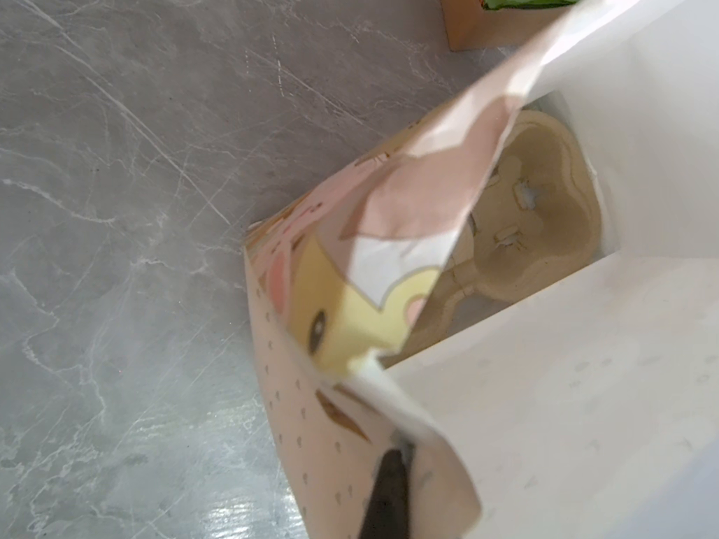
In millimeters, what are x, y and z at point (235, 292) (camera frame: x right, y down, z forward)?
(-76, 11, 312)

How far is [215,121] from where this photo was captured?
307 mm

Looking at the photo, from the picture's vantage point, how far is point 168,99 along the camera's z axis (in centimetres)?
30.3

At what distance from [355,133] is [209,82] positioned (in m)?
0.10

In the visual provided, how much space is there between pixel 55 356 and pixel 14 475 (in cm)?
6.2

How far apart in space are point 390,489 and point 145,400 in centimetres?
26.0

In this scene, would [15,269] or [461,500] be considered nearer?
[461,500]

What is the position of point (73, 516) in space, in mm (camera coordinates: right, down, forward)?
(-159, 128, 305)

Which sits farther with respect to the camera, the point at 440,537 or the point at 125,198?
the point at 125,198

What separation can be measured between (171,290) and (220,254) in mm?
34

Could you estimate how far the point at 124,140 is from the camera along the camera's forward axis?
0.30 meters

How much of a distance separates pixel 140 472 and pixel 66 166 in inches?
6.91

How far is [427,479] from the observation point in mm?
83

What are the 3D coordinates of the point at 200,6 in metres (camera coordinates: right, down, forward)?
(-0.103, -0.162, 0.304)

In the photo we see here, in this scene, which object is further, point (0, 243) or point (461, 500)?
point (0, 243)

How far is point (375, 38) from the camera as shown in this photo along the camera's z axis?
1.050ft

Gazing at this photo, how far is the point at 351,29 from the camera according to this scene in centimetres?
31.8

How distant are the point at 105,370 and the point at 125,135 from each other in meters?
0.13

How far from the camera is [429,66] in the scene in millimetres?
326

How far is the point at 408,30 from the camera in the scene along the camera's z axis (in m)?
0.32

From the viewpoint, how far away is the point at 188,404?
12.23 inches
